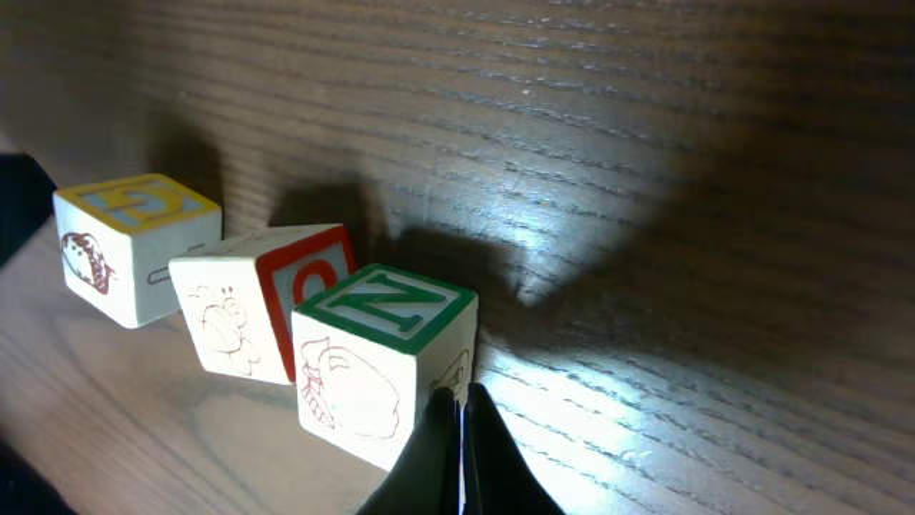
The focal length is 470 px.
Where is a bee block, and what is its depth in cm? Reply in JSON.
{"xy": [135, 219], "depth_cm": 12.1}
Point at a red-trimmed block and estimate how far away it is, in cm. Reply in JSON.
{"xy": [243, 279], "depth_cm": 9.7}
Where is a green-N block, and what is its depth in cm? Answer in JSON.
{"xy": [392, 306], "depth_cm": 9.4}
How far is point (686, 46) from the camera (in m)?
0.072
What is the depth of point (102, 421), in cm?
22.5
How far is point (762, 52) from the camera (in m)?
0.068
